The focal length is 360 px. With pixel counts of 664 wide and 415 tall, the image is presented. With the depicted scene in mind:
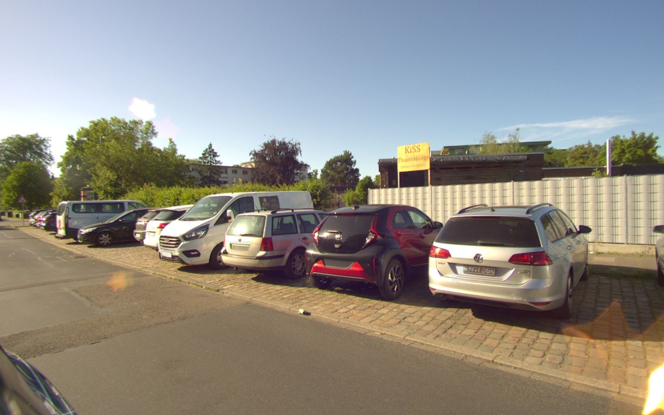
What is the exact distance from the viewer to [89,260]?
449 inches

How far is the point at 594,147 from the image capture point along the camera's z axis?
58952 mm

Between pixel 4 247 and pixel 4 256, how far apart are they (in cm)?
456

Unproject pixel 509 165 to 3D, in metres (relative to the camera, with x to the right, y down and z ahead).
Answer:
(6.48, -1.51, 13.22)

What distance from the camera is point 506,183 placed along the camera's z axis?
10632 millimetres

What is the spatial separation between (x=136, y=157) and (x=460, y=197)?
3023cm

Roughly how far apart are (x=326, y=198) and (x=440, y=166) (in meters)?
4.90

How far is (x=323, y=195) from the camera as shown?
15.5 metres

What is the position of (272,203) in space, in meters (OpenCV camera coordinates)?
(-1.76, -0.13, 10.52)

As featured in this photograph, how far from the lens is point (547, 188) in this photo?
9.96 metres

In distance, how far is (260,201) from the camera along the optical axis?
10.2 meters

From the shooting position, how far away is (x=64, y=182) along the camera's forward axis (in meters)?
61.3

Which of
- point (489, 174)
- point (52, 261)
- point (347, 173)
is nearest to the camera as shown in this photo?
point (52, 261)

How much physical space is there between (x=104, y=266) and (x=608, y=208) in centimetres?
1355

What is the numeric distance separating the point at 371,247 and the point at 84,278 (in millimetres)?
7176

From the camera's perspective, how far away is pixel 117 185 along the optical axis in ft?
112

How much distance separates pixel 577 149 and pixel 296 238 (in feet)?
222

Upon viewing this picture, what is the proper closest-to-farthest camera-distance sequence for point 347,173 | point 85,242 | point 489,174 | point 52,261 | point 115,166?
point 52,261, point 489,174, point 85,242, point 115,166, point 347,173

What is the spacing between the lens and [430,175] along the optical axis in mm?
13729

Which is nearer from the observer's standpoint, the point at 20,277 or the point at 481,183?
the point at 20,277

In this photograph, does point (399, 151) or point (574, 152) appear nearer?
point (399, 151)

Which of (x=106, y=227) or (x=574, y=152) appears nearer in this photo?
(x=106, y=227)

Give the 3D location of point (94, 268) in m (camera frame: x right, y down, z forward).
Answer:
(-6.54, 1.63, 9.68)
